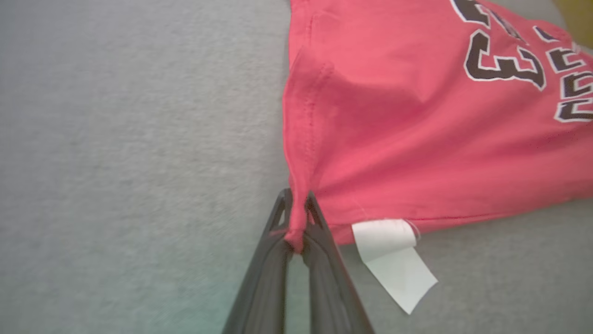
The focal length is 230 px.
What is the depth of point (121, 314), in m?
0.10
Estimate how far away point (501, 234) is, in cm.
14.0
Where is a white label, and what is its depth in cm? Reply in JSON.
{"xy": [394, 260], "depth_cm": 12.7}
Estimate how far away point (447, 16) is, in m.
0.19
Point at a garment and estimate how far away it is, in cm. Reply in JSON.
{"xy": [417, 139], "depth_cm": 13.9}
